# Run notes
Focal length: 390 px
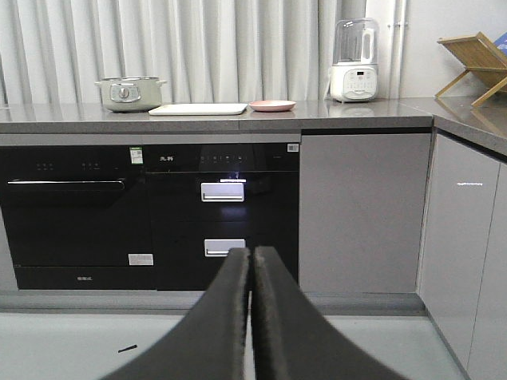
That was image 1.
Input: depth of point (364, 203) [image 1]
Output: 1.52 m
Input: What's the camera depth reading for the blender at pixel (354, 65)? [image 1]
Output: 1.77 m
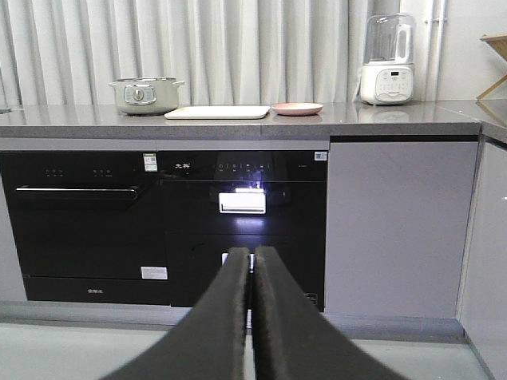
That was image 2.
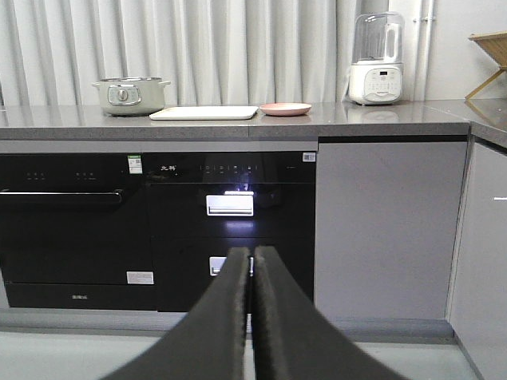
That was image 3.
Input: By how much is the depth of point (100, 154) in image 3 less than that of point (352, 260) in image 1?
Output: 0.26 m
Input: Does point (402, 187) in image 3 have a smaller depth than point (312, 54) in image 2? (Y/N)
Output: Y
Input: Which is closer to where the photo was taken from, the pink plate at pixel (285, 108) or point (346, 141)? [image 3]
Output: Point (346, 141)
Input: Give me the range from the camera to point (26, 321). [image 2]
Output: 1.68 m
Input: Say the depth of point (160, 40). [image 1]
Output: 1.96 m
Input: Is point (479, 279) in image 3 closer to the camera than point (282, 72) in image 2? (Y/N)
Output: Y
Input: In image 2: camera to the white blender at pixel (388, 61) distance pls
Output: 1.63 m
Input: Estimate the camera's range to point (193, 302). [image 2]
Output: 1.57 m
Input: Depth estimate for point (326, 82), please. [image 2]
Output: 1.87 m
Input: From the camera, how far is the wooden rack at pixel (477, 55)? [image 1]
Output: 1.65 m
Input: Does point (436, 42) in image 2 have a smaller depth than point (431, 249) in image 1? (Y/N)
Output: N
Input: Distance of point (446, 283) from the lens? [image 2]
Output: 1.43 m
